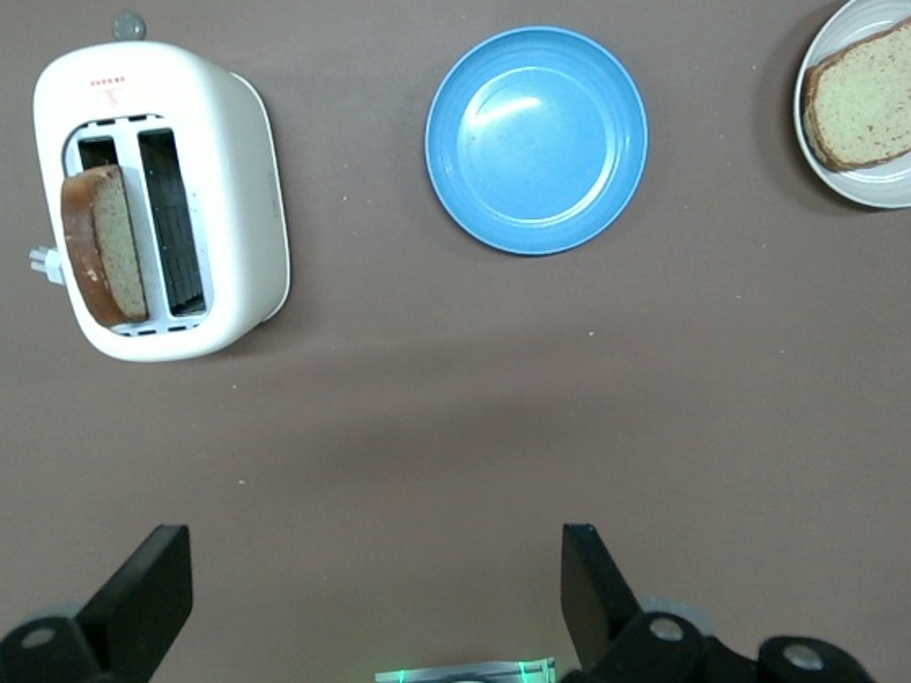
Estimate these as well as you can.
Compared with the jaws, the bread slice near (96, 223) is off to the left.
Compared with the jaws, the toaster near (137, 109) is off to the left.
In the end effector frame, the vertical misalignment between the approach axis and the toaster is 16.7 centimetres up.
